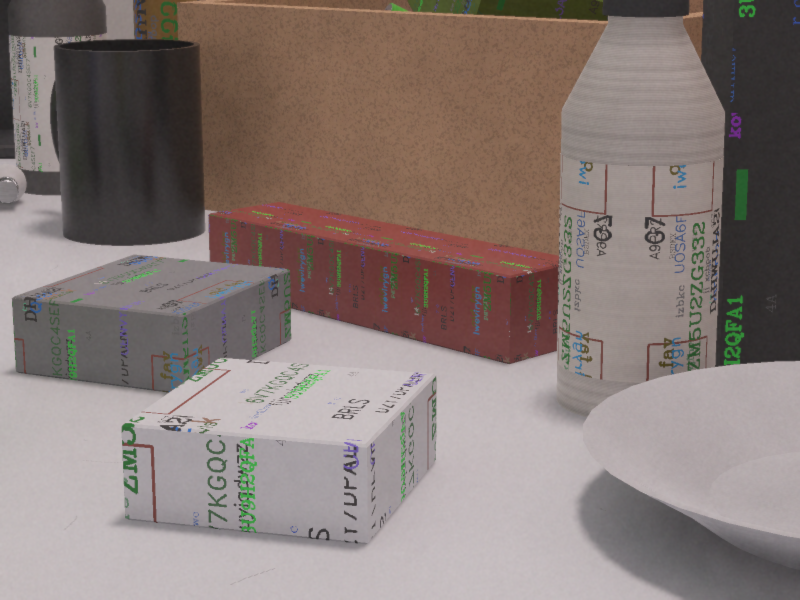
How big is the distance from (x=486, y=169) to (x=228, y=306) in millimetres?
257

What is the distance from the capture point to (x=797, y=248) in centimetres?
65.8

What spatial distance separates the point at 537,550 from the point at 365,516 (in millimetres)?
50

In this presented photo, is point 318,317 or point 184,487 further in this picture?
point 318,317

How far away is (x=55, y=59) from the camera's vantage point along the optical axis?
0.915 metres

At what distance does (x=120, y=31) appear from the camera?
4.998m

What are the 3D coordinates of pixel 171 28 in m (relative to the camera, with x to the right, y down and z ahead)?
(-0.138, -0.164, 1.043)

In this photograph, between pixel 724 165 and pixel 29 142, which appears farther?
pixel 29 142

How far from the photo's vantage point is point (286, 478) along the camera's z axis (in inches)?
19.62

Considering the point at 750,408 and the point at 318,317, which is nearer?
the point at 750,408

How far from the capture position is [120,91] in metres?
0.895

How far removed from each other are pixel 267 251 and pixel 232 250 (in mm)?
25

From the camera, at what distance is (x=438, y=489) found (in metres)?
0.542

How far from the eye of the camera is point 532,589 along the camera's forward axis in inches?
18.30

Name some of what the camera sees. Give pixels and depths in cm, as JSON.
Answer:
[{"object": "box", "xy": [150, 321], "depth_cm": 64.3}]

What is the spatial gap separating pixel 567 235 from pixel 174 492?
18.0 centimetres

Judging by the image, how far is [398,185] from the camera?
92.6 centimetres

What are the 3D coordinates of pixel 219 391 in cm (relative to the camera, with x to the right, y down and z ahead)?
(-5.7, 2.9, 54.2)
